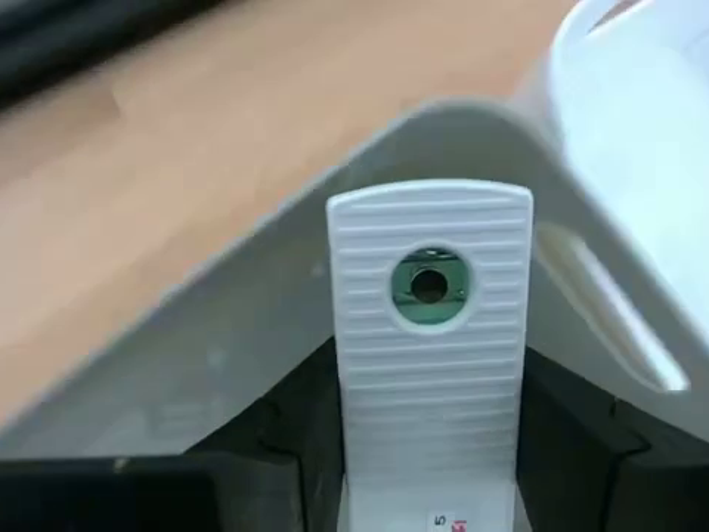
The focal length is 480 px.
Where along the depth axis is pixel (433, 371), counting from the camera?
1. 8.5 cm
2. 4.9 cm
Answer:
1.
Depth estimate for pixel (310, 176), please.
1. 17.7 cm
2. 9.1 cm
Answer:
1.
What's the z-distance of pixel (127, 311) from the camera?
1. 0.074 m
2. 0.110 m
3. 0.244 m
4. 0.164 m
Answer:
4.
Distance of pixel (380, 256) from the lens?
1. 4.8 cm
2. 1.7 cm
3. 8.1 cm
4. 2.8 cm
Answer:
3.
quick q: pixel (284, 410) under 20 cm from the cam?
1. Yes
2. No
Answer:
1.
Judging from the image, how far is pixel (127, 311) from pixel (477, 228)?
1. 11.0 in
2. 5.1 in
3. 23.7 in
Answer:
2.
